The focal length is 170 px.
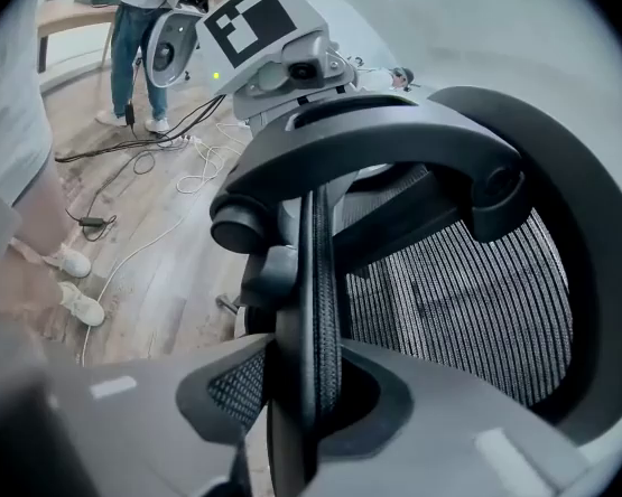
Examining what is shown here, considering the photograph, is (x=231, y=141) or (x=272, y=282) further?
(x=231, y=141)

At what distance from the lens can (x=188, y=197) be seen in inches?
37.23

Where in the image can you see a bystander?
(133, 50)

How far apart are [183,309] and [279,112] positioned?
956 millimetres

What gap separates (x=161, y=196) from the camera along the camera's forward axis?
0.81 metres

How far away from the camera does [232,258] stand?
3.424 feet

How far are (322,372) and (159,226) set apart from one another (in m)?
1.11

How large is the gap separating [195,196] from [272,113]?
1155 mm

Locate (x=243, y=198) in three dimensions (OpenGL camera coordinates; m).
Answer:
(-0.036, 0.027, -0.086)

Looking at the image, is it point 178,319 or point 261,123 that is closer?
point 261,123

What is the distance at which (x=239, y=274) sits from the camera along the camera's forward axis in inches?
40.71

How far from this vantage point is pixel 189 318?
712 millimetres

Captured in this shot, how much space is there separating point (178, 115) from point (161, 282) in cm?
151.8

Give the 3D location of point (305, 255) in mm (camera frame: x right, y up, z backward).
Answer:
(-3, -4, -96)

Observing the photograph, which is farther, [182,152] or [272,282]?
[182,152]

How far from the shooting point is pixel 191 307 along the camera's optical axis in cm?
74.0

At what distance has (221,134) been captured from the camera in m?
1.38

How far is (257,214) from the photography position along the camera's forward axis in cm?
9.0
